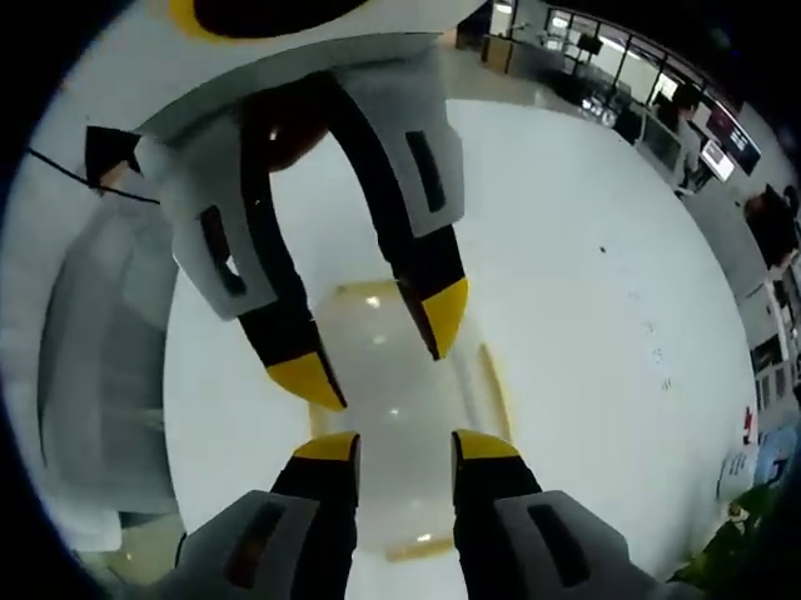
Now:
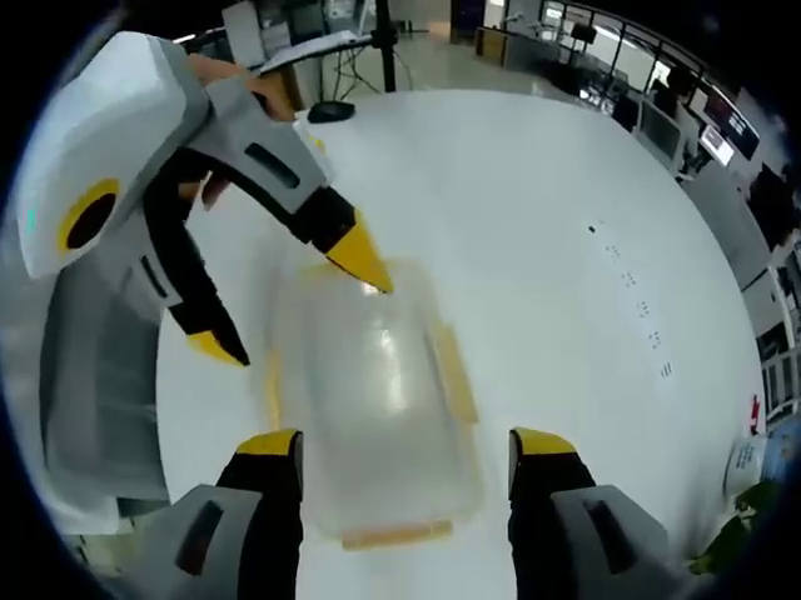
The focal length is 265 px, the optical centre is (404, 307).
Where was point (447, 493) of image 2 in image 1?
hidden
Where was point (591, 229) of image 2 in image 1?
[602, 249]
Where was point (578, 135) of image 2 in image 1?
[588, 152]
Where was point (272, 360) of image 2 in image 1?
hidden
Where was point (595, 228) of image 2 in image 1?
[605, 248]
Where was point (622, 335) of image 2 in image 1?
[628, 352]
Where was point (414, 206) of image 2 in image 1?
hidden
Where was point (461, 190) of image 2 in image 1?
[481, 206]
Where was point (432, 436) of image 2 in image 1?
hidden
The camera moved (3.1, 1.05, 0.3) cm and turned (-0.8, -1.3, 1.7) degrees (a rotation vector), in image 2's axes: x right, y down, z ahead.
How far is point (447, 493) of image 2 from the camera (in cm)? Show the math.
Match in image 1: hidden, so can't triangulate
Estimated depth ≈ 17.0 cm
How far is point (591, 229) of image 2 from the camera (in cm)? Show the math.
Match in image 1: (602, 249)
Lens distortion: too large to triangulate
Estimated depth ≈ 28.1 cm
